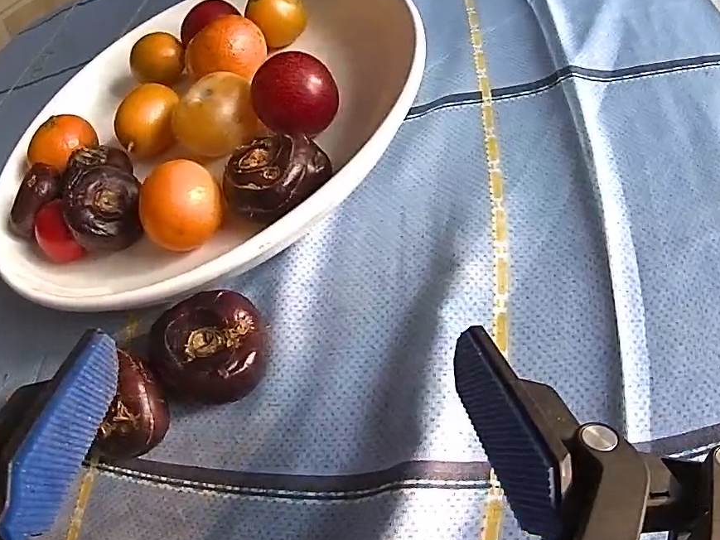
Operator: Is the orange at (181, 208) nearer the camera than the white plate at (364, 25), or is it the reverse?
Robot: the orange
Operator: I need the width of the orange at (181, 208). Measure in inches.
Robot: 1.4 inches
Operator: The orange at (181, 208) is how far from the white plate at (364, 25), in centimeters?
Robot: 14.6 centimeters
